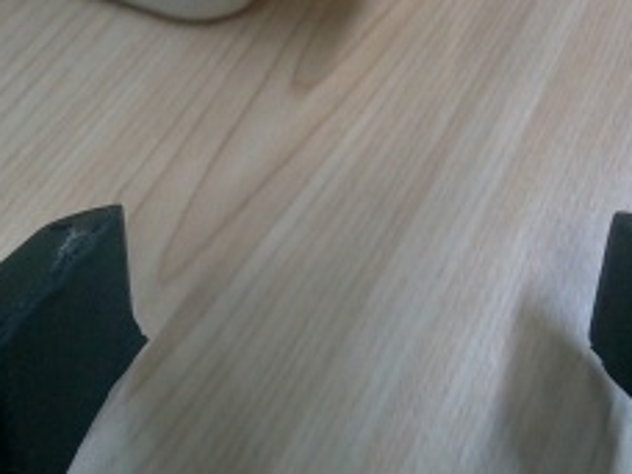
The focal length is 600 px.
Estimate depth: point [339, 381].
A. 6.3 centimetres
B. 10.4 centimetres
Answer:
B
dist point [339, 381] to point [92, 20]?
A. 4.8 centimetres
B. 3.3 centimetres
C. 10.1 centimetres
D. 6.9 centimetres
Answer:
C
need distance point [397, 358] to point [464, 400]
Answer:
1.3 centimetres
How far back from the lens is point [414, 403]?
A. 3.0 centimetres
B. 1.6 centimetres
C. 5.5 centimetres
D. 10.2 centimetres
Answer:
D
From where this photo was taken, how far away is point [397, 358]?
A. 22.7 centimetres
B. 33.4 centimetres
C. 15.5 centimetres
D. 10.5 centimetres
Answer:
D
